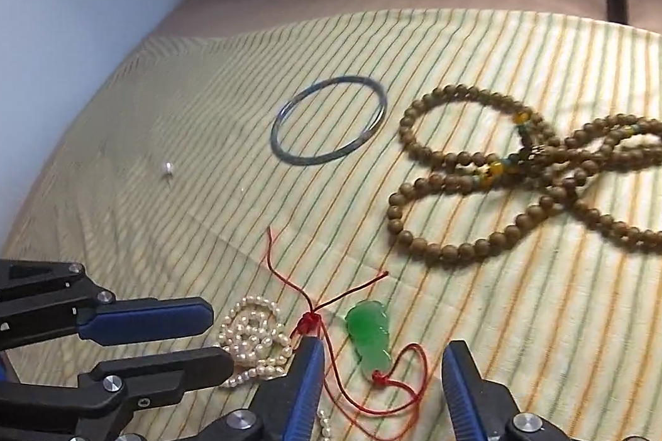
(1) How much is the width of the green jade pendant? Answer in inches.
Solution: Approx. 0.6 inches.
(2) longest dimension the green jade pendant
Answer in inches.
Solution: Approx. 1.1 inches.
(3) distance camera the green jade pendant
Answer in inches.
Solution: Approx. 5.8 inches.
